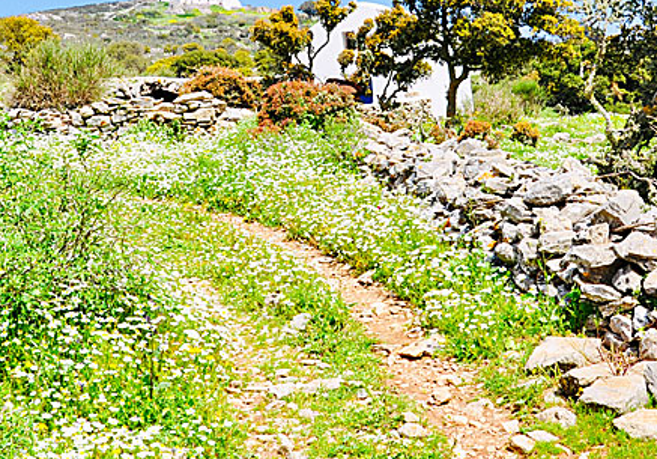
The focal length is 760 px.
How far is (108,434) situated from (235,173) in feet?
31.7

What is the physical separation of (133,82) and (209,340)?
18.8 m

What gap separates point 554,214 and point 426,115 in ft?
38.1

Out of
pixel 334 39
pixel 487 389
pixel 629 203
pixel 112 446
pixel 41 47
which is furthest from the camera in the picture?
pixel 334 39

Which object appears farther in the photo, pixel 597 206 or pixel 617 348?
pixel 597 206

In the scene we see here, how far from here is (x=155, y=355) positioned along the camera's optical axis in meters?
7.16

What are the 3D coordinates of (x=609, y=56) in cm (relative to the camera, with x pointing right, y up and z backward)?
(484, 298, -1279)

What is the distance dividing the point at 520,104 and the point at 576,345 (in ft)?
83.0

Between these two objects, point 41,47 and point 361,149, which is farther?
point 41,47

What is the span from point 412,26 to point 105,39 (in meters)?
50.1

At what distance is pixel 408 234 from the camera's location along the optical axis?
1074 centimetres

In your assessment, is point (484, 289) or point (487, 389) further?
point (484, 289)

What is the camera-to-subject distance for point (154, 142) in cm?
1905

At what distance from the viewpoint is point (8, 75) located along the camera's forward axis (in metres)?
25.6

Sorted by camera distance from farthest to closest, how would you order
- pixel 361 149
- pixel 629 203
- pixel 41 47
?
pixel 41 47
pixel 361 149
pixel 629 203

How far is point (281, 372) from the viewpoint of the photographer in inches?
295

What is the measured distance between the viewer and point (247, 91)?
883 inches

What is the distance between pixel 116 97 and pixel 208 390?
58.6ft

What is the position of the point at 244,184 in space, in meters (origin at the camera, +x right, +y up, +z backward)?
(-1.58, 0.86, -14.23)

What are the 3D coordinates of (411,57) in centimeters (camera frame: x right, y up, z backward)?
(293, 608, -2645)

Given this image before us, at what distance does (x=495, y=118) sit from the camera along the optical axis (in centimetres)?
2607

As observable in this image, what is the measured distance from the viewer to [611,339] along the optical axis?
7.51m

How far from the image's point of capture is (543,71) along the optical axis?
3689cm
